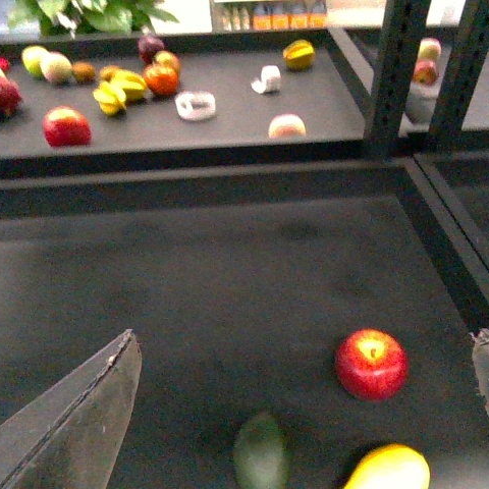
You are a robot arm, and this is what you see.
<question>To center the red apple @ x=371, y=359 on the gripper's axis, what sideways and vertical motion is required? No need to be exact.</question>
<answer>Right: 107 millimeters; down: 260 millimeters.</answer>
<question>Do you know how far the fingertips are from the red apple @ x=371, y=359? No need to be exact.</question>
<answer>378 millimeters.</answer>
